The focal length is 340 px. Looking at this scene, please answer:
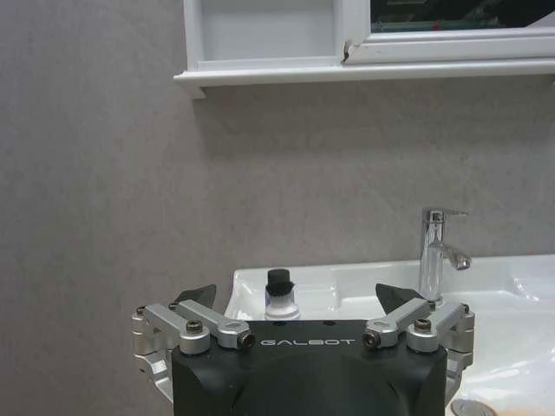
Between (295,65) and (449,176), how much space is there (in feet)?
1.285

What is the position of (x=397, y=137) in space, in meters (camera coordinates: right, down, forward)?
(0.244, -0.154, 0.696)

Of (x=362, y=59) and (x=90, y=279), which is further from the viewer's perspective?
(x=90, y=279)

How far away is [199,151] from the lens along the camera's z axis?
27.43 inches

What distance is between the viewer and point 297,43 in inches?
27.35

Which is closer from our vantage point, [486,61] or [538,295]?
[486,61]

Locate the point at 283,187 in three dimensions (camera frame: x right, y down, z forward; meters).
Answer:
(0.010, -0.052, 0.705)

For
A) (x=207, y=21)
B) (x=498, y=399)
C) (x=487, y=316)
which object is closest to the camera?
(x=498, y=399)

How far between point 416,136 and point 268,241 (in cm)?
37.4

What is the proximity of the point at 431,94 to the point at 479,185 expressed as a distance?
215mm

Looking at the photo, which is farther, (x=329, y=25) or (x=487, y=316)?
(x=329, y=25)

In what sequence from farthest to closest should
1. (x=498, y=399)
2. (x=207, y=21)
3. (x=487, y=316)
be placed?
(x=207, y=21)
(x=487, y=316)
(x=498, y=399)

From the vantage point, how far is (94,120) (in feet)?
2.257

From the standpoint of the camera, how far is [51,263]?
0.717 metres

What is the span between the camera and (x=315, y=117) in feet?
2.265

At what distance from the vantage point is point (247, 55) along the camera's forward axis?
0.692m

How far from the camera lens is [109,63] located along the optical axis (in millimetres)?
677

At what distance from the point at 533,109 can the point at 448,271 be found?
0.377m

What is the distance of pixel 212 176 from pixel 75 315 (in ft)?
1.390

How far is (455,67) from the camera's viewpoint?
0.571 metres

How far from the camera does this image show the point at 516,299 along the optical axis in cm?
66.3

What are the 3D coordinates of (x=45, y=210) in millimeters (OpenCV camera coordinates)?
(-484, -5, 705)

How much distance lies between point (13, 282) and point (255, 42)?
71.5 centimetres
